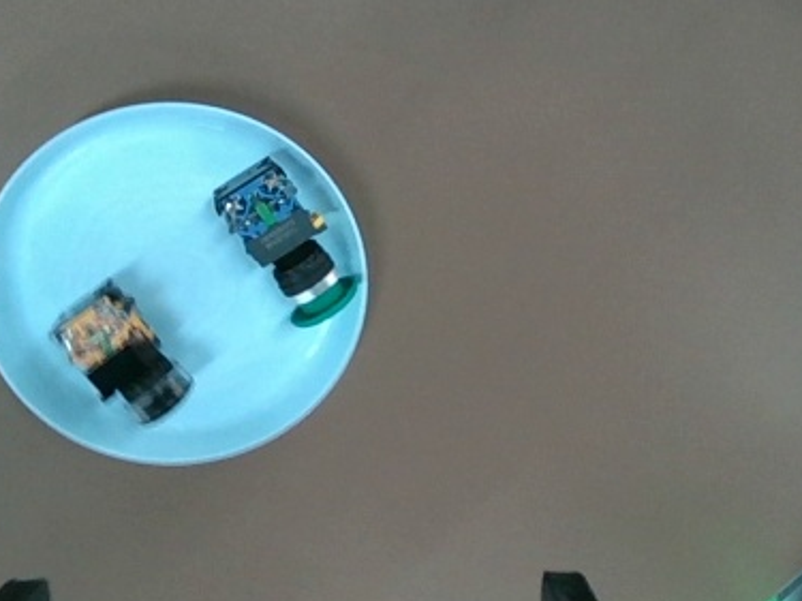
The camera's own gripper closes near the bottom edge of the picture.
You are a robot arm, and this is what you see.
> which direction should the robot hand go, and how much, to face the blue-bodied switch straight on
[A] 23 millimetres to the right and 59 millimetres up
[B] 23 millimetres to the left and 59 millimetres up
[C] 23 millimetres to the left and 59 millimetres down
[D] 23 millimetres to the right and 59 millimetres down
B
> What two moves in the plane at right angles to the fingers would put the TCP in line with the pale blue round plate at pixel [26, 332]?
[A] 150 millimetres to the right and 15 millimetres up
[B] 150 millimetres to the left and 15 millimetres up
B
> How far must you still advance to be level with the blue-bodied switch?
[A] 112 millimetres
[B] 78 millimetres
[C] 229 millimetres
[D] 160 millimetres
C
